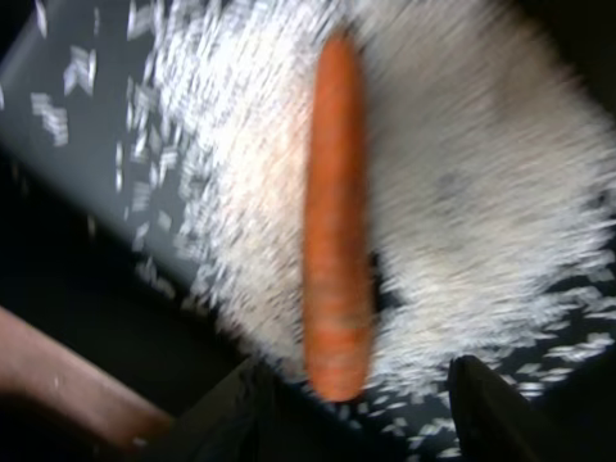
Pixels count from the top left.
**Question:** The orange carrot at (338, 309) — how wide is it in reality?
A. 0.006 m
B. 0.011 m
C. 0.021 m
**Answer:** C.

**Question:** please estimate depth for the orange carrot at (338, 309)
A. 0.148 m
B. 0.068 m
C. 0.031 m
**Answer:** A.

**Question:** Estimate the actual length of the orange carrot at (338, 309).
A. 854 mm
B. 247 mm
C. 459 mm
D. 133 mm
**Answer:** D.

